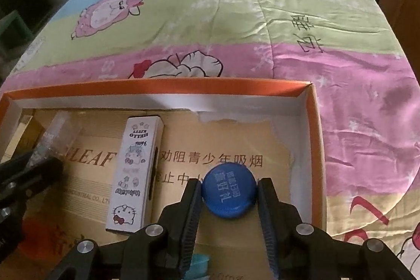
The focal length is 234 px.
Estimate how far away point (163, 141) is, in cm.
14.9
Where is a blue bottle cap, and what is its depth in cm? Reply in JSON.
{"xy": [229, 191], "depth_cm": 11.5}
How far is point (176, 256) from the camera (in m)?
0.07
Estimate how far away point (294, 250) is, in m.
0.07
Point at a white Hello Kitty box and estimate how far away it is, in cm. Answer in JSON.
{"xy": [133, 173], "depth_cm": 12.5}
